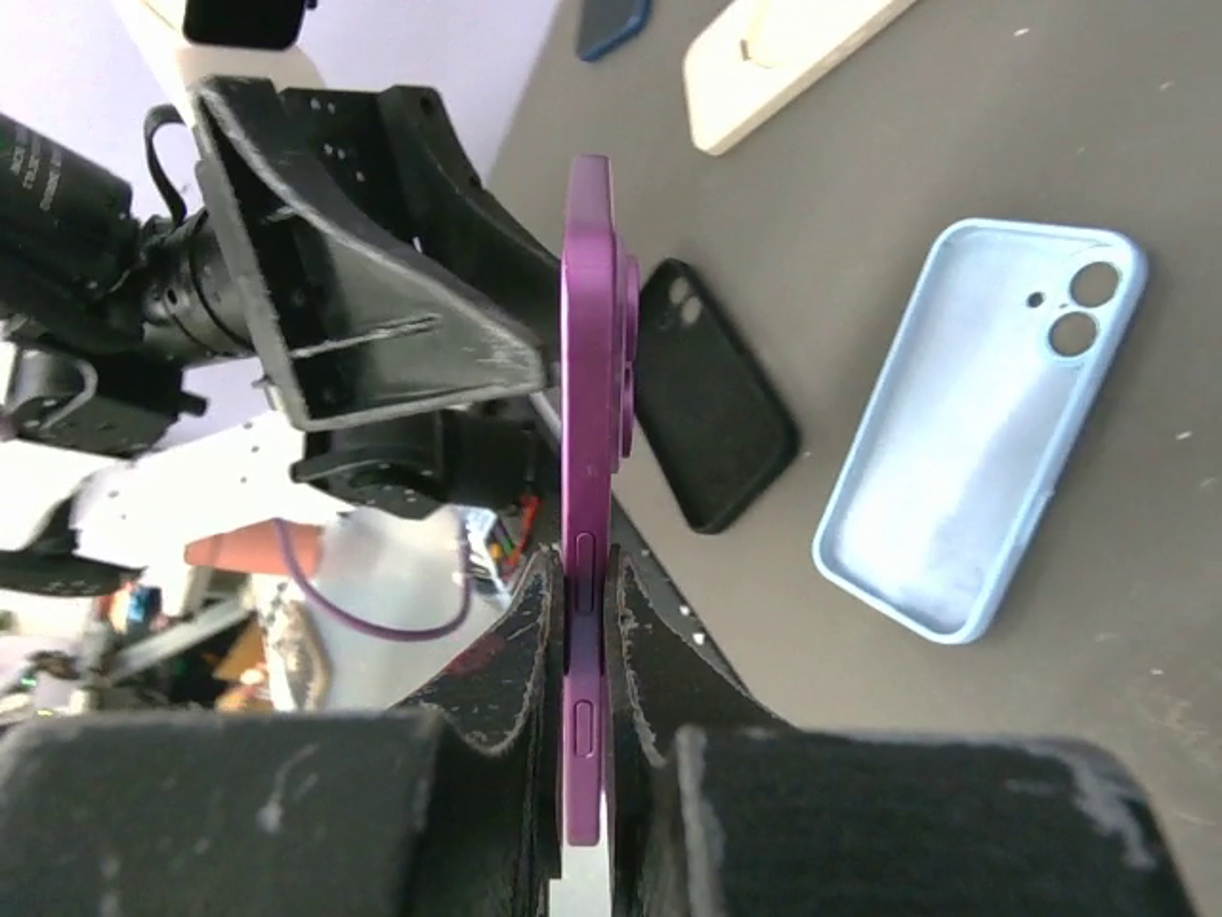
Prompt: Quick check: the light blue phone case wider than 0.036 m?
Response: yes

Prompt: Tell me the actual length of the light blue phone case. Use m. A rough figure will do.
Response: Measured along its longest side, the light blue phone case is about 0.15 m.

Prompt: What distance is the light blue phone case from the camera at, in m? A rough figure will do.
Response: Looking through the camera, the light blue phone case is about 0.28 m away.

